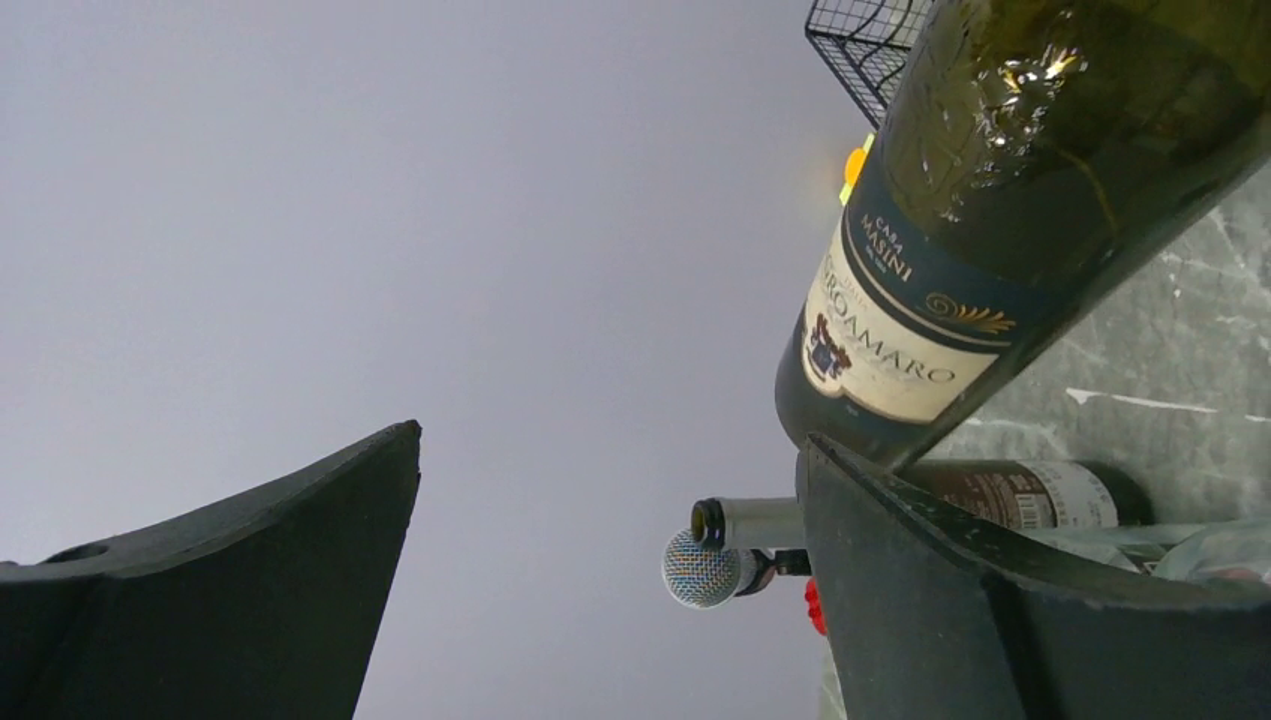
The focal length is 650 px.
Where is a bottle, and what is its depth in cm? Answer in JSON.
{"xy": [1073, 131], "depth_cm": 12.2}
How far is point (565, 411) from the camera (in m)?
0.674
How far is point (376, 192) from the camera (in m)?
0.614
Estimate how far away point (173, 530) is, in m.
0.086
